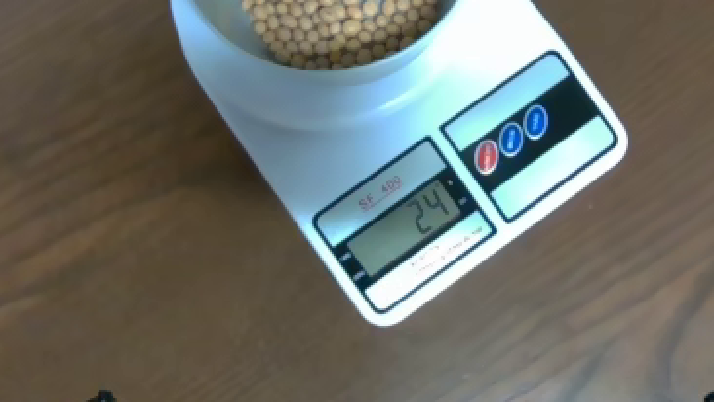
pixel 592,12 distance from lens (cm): 31.9
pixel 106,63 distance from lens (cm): 34.4
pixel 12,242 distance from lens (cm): 33.2
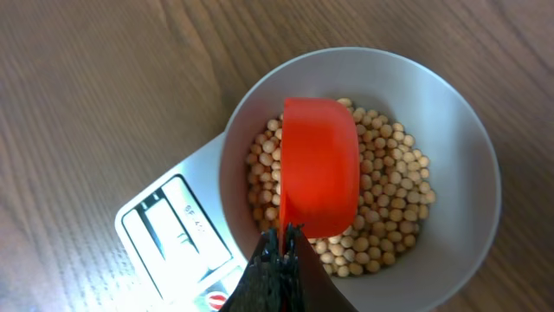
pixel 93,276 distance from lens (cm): 20.2
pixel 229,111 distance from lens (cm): 22.2
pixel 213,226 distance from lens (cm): 18.2
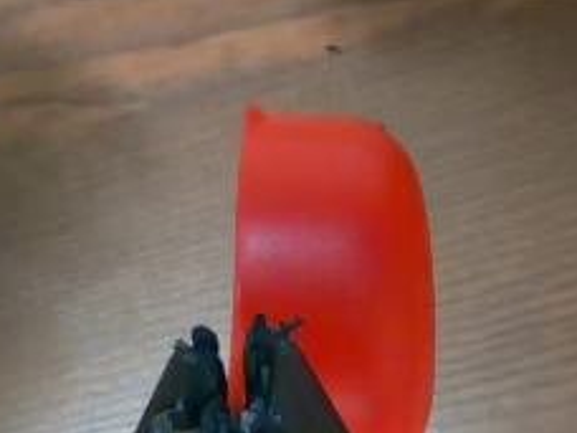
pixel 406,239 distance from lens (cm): 11.3
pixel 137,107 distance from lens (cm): 32.4
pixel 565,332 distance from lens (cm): 32.0
